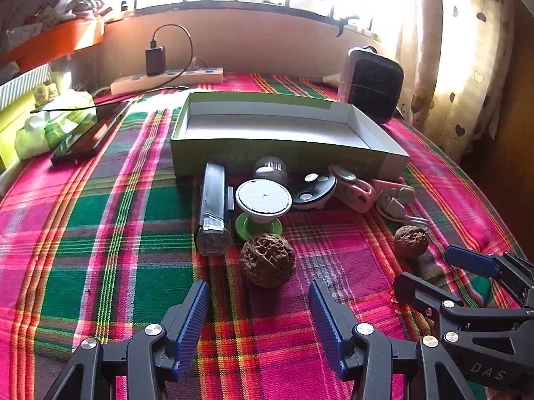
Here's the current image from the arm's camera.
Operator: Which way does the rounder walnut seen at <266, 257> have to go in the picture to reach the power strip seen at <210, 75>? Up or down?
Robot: up
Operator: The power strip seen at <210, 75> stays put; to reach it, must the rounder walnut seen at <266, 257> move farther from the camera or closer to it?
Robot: farther
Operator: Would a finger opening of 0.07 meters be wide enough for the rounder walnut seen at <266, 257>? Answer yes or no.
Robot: yes
